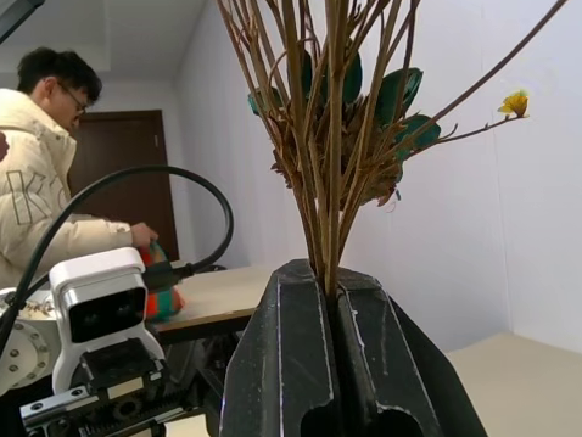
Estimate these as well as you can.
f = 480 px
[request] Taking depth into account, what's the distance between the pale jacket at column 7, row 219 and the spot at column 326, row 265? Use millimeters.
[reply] 1079 mm
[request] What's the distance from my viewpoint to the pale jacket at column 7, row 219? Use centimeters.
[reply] 98.5 cm
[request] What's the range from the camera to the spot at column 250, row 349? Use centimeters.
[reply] 6.9 cm
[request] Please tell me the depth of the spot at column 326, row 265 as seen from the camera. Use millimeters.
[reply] 87 mm
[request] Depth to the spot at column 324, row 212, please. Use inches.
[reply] 3.5 in
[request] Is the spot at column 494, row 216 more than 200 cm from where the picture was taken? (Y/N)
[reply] N
